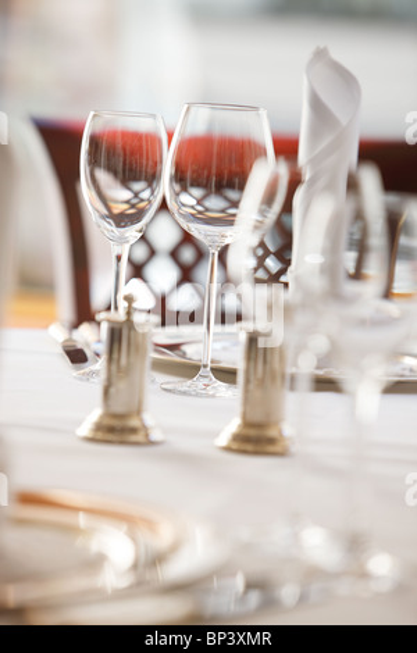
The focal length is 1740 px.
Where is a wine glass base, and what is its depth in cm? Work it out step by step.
Position in the image: (200, 388)
Endpoints: (161, 385), (236, 389)
Size in pixels = sqrt((236 - 161)^2 + (389 - 385)^2) = 75 px
Real size: about 5.7 cm
Distance from the camera = focal length * real size / size in pixels = 1740 * 5.7 / 75 = 132.2 cm
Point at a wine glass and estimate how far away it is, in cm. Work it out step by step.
Position in the image: (211, 199)
Endpoints: (195, 393), (220, 104)
Size in pixels = sqrt((220 - 195)^2 + (393 - 104)^2) = 290 px
Real size: about 21.2 cm
Distance from the camera = focal length * real size / size in pixels = 1740 * 21.2 / 290 = 127.2 cm
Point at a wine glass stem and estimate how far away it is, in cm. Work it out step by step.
Position in the image: (359, 457)
Endpoints: (359, 536), (364, 379)
Size in pixels = sqrt((364 - 359)^2 + (536 - 379)^2) = 157 px
Real size: about 9.1 cm
Distance from the camera = focal length * real size / size in pixels = 1740 * 9.1 / 157 = 100.9 cm
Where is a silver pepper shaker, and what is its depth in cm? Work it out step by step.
Position in the image: (123, 384)
Endpoints: (120, 443), (128, 295)
Size in pixels = sqrt((128 - 120)^2 + (443 - 295)^2) = 148 px
Real size: about 9.9 cm
Distance from the camera = focal length * real size / size in pixels = 1740 * 9.9 / 148 = 116.4 cm
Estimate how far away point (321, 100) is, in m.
1.296
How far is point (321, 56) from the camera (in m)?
1.321
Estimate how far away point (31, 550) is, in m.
0.924
